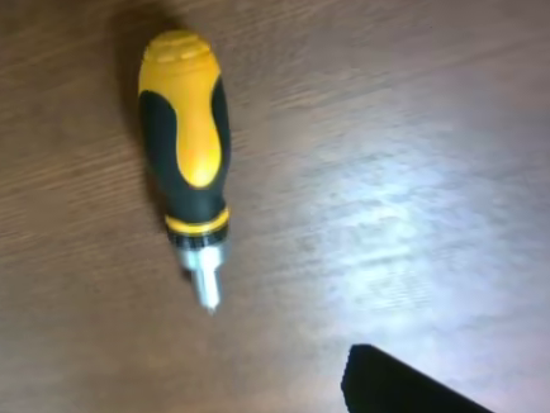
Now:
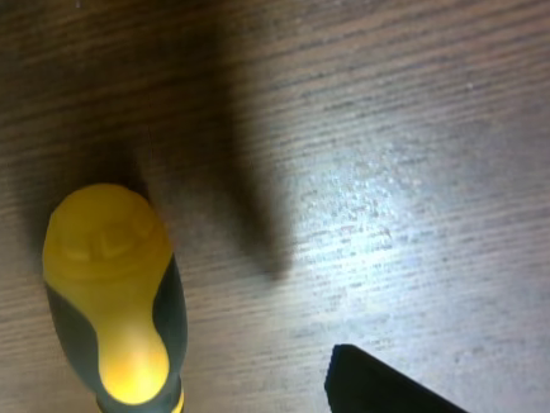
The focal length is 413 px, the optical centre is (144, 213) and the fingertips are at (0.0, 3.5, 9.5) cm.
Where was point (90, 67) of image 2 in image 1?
out of view
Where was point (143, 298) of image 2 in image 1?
[205, 89]
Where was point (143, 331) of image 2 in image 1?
[205, 116]
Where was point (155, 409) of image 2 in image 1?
[210, 195]
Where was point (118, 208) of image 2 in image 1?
[188, 37]
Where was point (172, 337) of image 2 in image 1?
[223, 131]
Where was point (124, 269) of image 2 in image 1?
[195, 66]
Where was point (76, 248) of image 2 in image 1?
[165, 54]
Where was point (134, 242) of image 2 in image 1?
[200, 52]
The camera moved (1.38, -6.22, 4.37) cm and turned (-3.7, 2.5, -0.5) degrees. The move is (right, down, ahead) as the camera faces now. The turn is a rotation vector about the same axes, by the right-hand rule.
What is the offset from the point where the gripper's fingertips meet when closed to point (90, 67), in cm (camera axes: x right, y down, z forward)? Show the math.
Same point in image 1: out of view, so can't triangulate
Depth by eye ≈ 8.5 cm
Right of the camera = (x - centre x) × depth / focal length = (90 - 144) × 8.5 / 413 = -1.1 cm
Down from the camera = (y - centre y) × depth / focal length = (67 - 213) × 8.5 / 413 = -3.0 cm
From the fingertips = (right, down, depth) - fingertips = (-1.1, -3.0, 8.5) - (0.0, 3.5, 9.5) = (-1.1, -6.5, -1.0) cm
Would the fingertips close on that exact spot? no
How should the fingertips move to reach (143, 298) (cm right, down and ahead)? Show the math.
Same point in image 1: (205, 89)
Lens distortion: small
With the camera's turn undone = (205, 89) rotated by (3.7, -2.5, 0.5) degrees = (189, 61)
Parallax in y = 61 - 298 = -237 px
Pixels from centre = 61 - 213 = -152 px
Depth = (focal length × move down - pixels from centre × move ahead) / parallax = (413 × (-6.22) - (-152) × 4.37) / (-237) = (-2568.86 - (-664.24)) / (-237) = -1904.62 / (-237) = 8.0 cm
Right of the camera = (x - centre x) × depth / focal length = (143 - 144) × 8.0 / 413 = 0.0 cm
Down from the camera = (y - centre y) × depth / focal length = (298 - 213) × 8.0 / 413 = 1.6 cm
From the fingertips = (right, down, depth) - fingertips = (0.0, 1.6, 8.0) - (0.0, 3.5, 9.5) = (0.0, -1.9, -1.5) cm
Would the fingertips close on that exact spot? no
